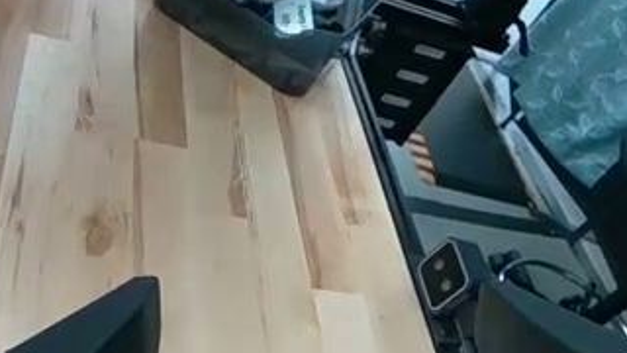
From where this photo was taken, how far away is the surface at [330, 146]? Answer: 0.602 m
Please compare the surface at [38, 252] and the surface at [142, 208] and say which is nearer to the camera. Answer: the surface at [38, 252]
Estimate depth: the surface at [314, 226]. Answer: 0.516 m
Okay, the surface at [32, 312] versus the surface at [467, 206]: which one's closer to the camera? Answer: the surface at [32, 312]
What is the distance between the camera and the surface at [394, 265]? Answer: 0.527 m
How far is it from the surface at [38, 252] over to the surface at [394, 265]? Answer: 0.279 m
